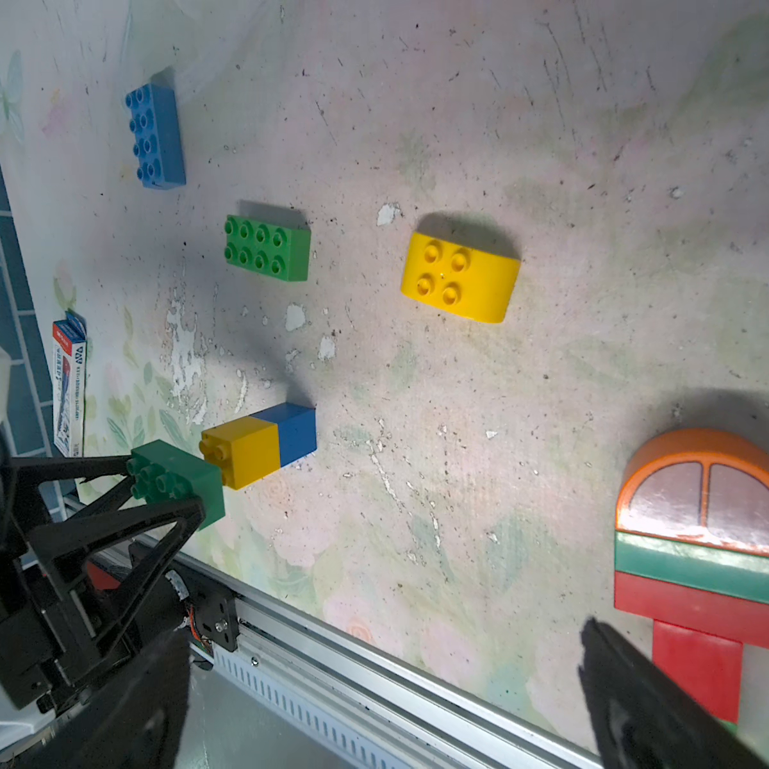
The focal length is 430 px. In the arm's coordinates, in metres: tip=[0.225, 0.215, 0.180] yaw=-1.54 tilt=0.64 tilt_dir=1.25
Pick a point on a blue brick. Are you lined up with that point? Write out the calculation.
Blue brick: at (154, 136)
Where the gripper would land, going straight down: (559, 431)
Gap right in the image ≈ -0.316 m
Gap up in the image ≈ 0.172 m
Image right, in the arm's axes = (cos(yaw), sin(yaw)) = (cos(-1.54), sin(-1.54)) = (0.031, -1.000)
Image up, in the arm's axes = (-sin(yaw), cos(yaw)) = (1.000, 0.031)
Move = gap right · image right + gap up · image up = -0.316 · (0.031, -1.000) + 0.172 · (1.000, 0.031) = (0.162, 0.321) m
Goal = tip + move = (0.225, 0.215) + (0.162, 0.321) = (0.387, 0.536) m
Length of the move = √(0.162² + 0.321²) = 0.360 m
Lined up (within 0.02 m)? 0.360 ≥ 0.02, so no
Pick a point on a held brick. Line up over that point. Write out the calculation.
Held brick: at (177, 482)
Where the gripper would land, going straight down: (559, 431)
Gap right in the image ≈ -0.167 m
Gap up in the image ≈ -0.029 m
Image right, in the arm's axes = (cos(yaw), sin(yaw)) = (cos(-1.54), sin(-1.54)) = (0.031, -1.000)
Image up, in the arm's axes = (-sin(yaw), cos(yaw)) = (1.000, 0.031)
Move = gap right · image right + gap up · image up = -0.167 · (0.031, -1.000) + (-0.029) · (1.000, 0.031) = (-0.034, 0.166) m
Goal = tip + move = (0.225, 0.215) + (-0.034, 0.166) = (0.191, 0.381) m
Length of the move = √((-0.034)² + 0.166²) = 0.169 m
Already lined up (within 0.02 m)? 0.169 ≥ 0.02, so no
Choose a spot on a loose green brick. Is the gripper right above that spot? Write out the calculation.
Loose green brick: at (266, 247)
Where the gripper would land, going straight down: (559, 431)
Gap right in the image ≈ -0.193 m
Gap up in the image ≈ 0.090 m
Image right, in the arm's axes = (cos(yaw), sin(yaw)) = (cos(-1.54), sin(-1.54)) = (0.031, -1.000)
Image up, in the arm's axes = (-sin(yaw), cos(yaw)) = (1.000, 0.031)
Move = gap right · image right + gap up · image up = -0.193 · (0.031, -1.000) + 0.090 · (1.000, 0.031) = (0.084, 0.196) m
Goal = tip + move = (0.225, 0.215) + (0.084, 0.196) = (0.309, 0.411) m
Length of the move = √(0.084² + 0.196²) = 0.213 m
Lined up (within 0.02 m)? 0.213 ≥ 0.02, so no
